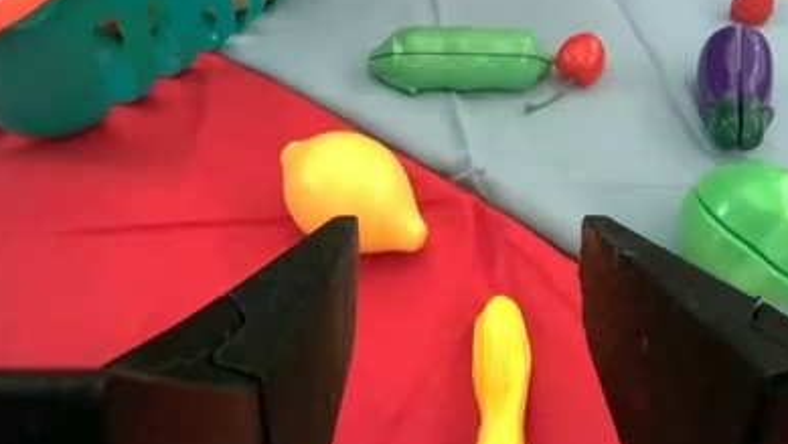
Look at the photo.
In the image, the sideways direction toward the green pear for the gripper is right.
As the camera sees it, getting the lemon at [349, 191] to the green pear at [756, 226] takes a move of 5.2in to the right, 0.4in down and 0.9in back.
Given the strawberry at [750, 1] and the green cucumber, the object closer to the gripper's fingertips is the green cucumber.
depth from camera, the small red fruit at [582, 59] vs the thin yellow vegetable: farther
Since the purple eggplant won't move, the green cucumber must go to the right in the image to meet it.
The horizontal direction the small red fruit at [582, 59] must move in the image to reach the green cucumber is left.
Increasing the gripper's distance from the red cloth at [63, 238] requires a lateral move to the right.
